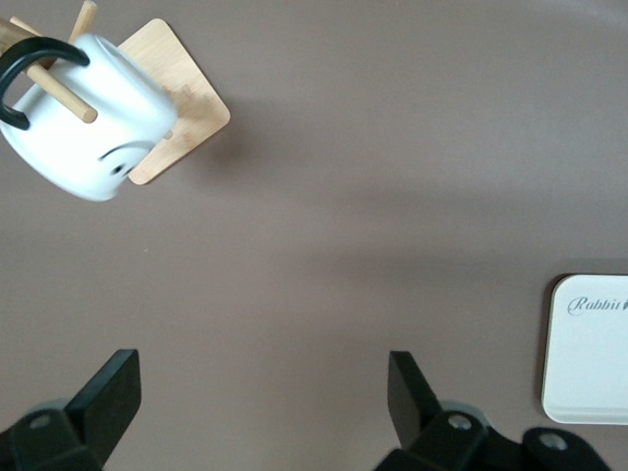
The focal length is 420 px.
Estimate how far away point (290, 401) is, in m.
0.612
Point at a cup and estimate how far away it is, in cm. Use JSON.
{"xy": [87, 159], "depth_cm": 28.8}
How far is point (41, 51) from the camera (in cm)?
25.4
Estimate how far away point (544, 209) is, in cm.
57.9
